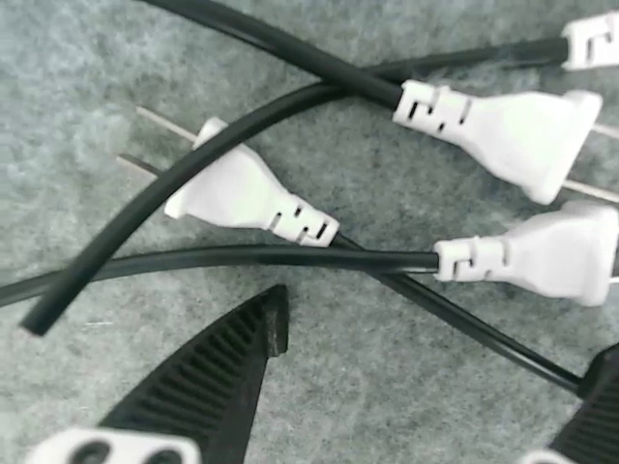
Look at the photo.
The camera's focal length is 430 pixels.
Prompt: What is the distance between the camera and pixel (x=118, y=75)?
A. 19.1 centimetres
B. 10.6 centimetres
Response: B

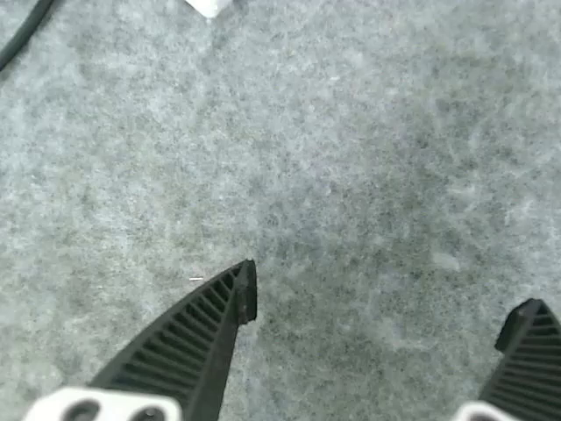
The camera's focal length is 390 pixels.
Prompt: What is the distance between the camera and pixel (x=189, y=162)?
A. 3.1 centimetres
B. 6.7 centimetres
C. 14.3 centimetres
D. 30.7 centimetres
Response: C

